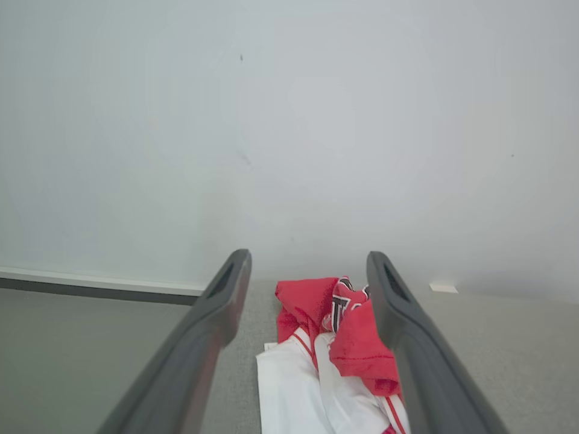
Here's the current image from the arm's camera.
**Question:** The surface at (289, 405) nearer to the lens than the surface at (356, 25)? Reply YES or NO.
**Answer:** YES

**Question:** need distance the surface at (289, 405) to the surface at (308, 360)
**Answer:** Best guess: 53mm.

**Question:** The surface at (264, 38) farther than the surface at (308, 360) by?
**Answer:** It's 155mm farther away.

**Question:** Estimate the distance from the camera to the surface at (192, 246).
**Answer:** Around 679mm.

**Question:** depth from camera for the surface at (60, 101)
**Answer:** 510mm.

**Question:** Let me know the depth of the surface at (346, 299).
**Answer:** Estimated at 295mm.

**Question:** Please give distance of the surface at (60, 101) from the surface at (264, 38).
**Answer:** Straight line: 349mm.

